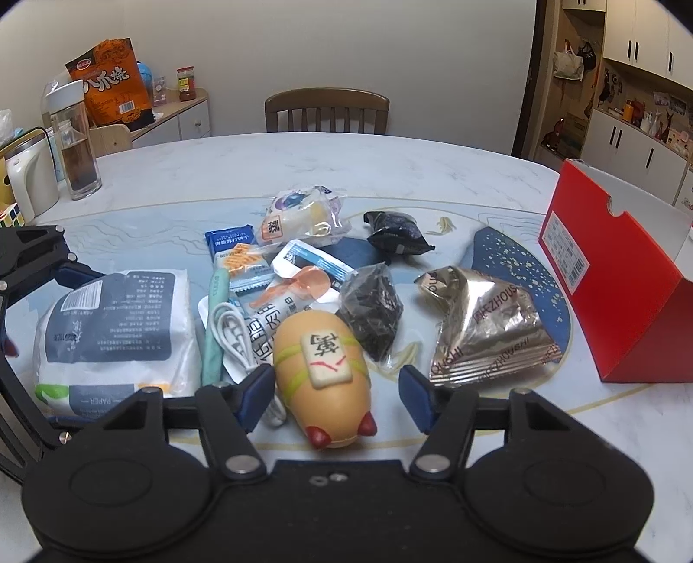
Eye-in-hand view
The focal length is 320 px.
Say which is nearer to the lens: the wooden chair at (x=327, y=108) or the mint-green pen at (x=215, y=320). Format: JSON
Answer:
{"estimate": "mint-green pen"}
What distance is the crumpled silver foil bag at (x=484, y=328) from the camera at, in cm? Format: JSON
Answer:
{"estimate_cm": 17.8}
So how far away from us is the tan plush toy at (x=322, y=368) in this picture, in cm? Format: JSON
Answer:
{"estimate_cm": 13.4}
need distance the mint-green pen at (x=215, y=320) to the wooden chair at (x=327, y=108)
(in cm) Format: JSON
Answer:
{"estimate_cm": 112.9}
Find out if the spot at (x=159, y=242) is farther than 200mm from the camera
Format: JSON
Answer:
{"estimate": true}
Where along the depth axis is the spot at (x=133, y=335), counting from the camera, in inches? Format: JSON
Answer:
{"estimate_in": 5.9}
